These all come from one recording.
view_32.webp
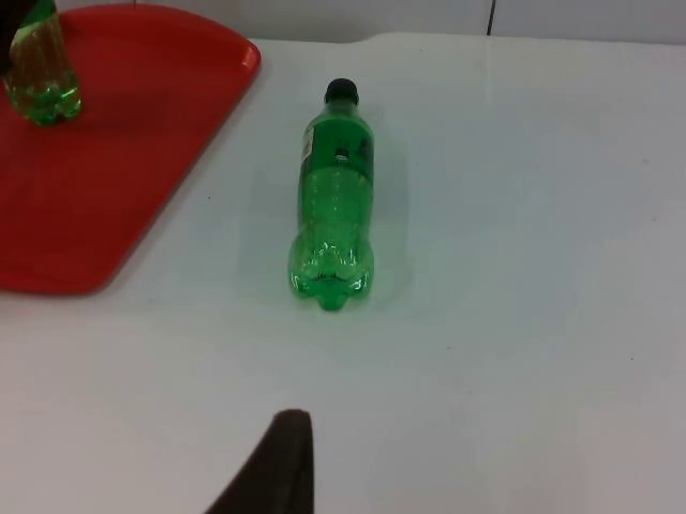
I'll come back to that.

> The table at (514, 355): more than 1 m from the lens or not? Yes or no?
No.
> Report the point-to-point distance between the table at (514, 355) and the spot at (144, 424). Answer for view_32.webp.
0.254 m.
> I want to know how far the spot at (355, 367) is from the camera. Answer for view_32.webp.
0.451 m.
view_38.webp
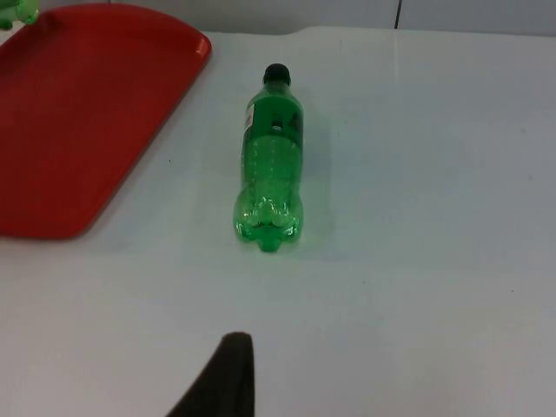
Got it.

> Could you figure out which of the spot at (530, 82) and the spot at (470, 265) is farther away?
The spot at (530, 82).
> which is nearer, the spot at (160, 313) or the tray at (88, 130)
The spot at (160, 313).
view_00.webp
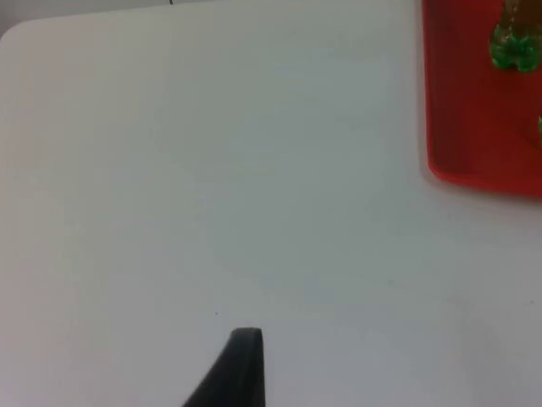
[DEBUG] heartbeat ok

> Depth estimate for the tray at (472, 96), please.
0.585 m.
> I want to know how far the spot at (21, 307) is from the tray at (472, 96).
0.462 m.
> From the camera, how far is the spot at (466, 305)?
0.437 m.
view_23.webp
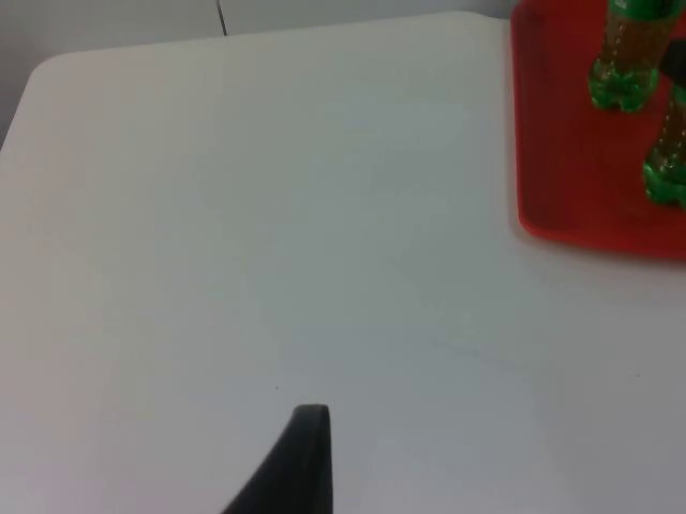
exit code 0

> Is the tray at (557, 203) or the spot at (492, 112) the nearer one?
The tray at (557, 203).
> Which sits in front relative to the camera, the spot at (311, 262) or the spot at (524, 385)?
The spot at (524, 385).
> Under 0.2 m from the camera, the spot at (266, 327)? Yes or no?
No.
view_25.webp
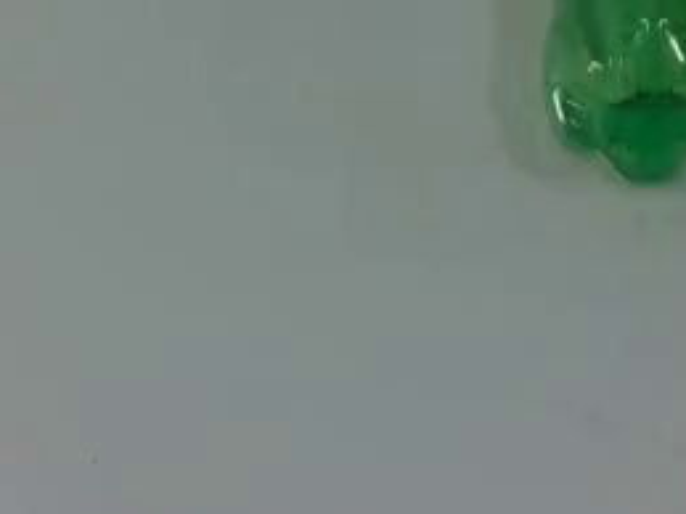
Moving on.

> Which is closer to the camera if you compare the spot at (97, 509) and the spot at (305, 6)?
The spot at (97, 509).
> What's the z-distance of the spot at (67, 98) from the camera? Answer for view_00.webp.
0.638 m.
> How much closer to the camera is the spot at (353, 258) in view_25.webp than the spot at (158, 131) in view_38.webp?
0.097 m.
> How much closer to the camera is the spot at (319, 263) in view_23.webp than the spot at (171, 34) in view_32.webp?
0.180 m.
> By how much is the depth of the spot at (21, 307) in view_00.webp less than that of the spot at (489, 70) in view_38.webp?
0.192 m.
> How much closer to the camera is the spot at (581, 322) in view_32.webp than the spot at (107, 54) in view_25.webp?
0.073 m.
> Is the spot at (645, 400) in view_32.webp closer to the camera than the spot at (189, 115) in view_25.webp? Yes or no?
Yes.
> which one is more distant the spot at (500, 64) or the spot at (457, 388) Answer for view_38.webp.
The spot at (500, 64).
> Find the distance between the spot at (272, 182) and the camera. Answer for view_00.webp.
0.534 m.
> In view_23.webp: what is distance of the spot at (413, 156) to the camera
0.591 m.
